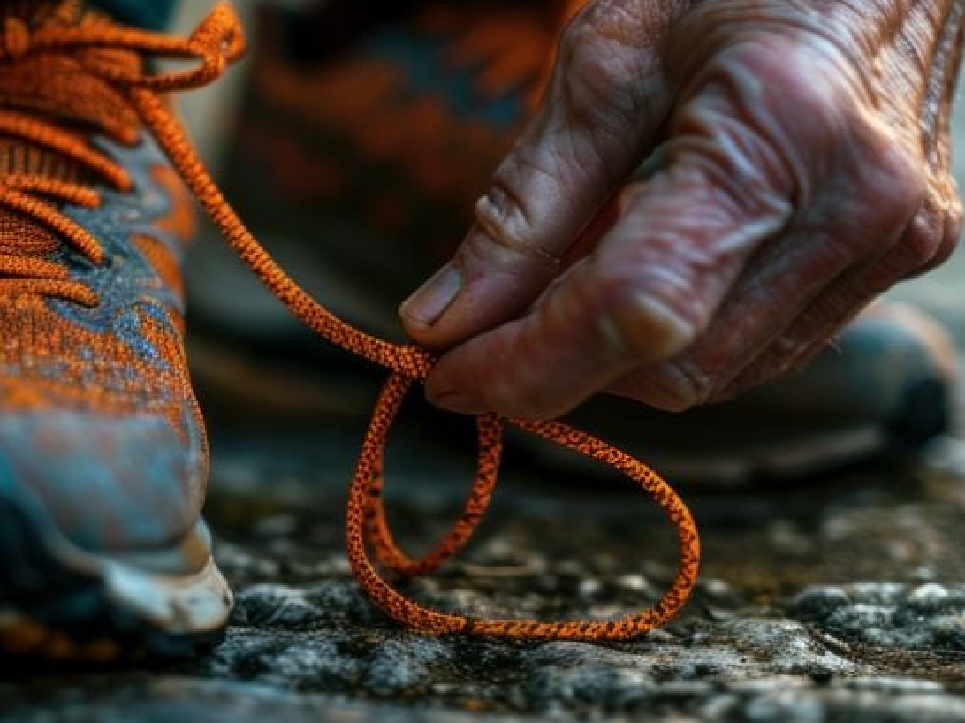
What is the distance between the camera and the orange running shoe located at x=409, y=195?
Roughly 679 mm.
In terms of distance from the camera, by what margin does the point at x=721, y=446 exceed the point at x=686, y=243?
Roughly 181 mm.
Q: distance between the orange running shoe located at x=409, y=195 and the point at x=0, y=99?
Roughly 199 mm.
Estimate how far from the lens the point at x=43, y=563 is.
Roughly 394 mm.
